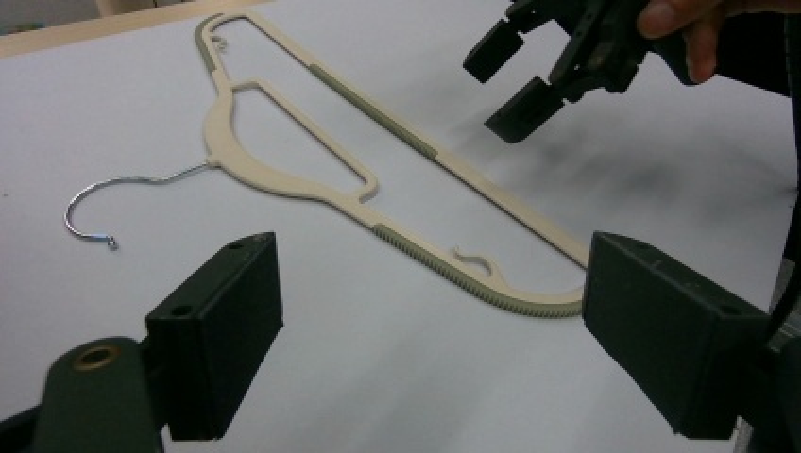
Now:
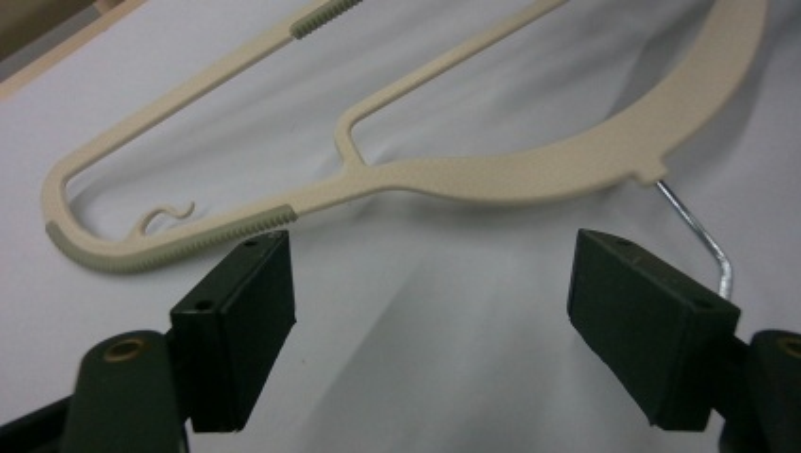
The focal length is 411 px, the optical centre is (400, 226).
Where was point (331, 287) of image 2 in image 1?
[290, 237]
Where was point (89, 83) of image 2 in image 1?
[135, 61]
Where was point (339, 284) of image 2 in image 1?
[296, 236]
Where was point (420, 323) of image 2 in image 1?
[339, 268]
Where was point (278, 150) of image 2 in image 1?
[275, 152]
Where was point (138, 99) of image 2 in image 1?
[175, 85]
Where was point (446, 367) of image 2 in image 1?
[348, 291]
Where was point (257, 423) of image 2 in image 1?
hidden
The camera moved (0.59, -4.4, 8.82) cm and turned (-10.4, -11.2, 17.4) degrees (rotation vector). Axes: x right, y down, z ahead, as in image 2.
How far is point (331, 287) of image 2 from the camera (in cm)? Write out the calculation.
Match in image 1: (290, 237)
Lens distortion: small
With the camera's turn undone = (290, 237) rotated by (10.4, 11.2, -17.4) degrees = (368, 183)
Disparity in y = 183 - 287 = -104 px
Pixels from centre = 183 - 226 = -43 px
Depth = (focal length · move down - pixels from centre · move ahead) / disparity = (411 · (-4.4) - (-43) · 8.82) / (-104) = (-1808.4 - (-379.26)) / (-104) = -1429.14 / (-104) = 13.7 cm
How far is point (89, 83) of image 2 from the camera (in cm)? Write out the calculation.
Match in image 1: (135, 61)
Lens distortion: small
With the camera's turn undone = (135, 61) rotated by (10.4, 11.2, -17.4) degrees = (178, 68)
Disparity in x = 178 - 89 = 89 px
Pixels from centre = 178 - 400 = -222 px
Depth = (focal length · move right - pixels from centre · move ahead) / disparity = (411 · 0.59 - (-222) · 8.82) / 89 = (242.49 - (-1958.04)) / 89 = 2200.53 / 89 = 24.7 cm
